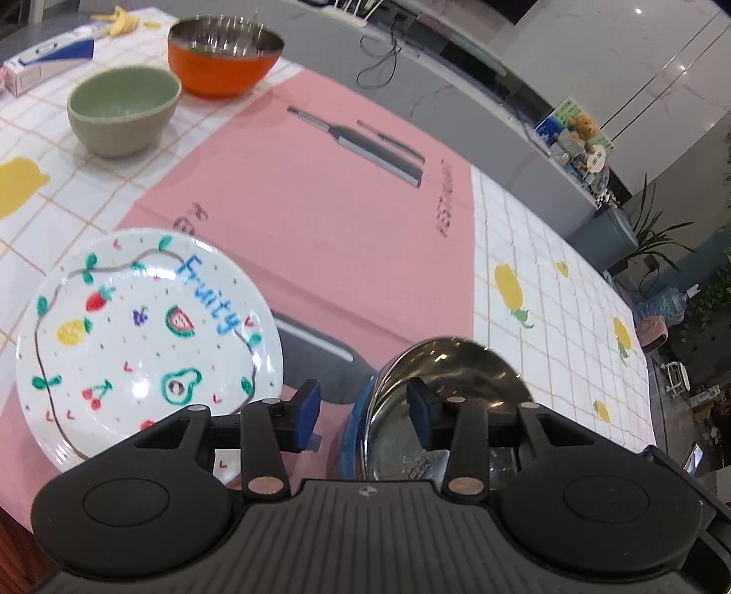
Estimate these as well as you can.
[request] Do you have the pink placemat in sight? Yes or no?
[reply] yes
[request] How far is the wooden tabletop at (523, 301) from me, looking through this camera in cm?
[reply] There isn't a wooden tabletop in this view.
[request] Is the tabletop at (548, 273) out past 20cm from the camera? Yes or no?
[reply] yes
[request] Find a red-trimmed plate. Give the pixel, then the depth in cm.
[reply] I don't see any red-trimmed plate in this image.
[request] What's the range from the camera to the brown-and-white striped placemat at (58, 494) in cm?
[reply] No brown-and-white striped placemat in view, so I can't say.
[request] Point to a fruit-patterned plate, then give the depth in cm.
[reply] (146, 338), 14.5cm
